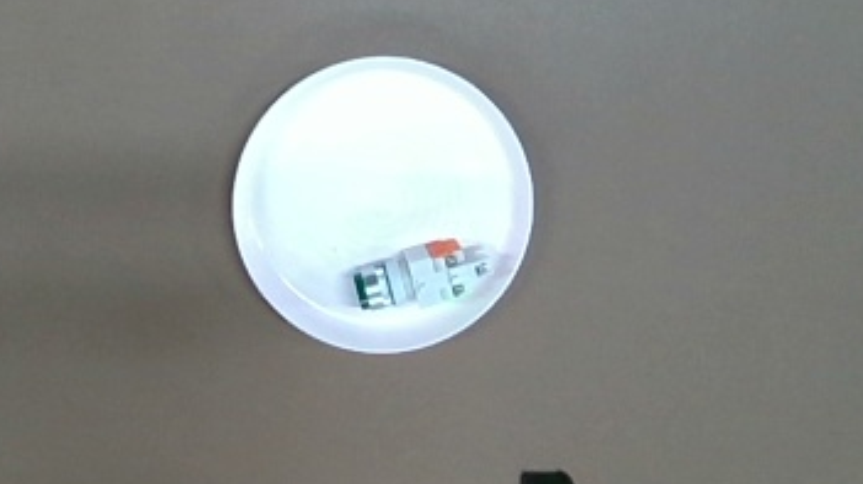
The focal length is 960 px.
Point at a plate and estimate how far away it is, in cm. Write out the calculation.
Location: (360, 168)
Edges: (232, 205), (532, 205)
Size in the image = 532 - 232 = 300 px
Actual size ≈ 18.6 cm
Distance from the camera = focal length × actual size / size in the image = 960 × 18.6 / 300 = 59.5 cm
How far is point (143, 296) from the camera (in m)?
0.610
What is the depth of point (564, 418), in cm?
61.8
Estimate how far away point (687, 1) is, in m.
0.588
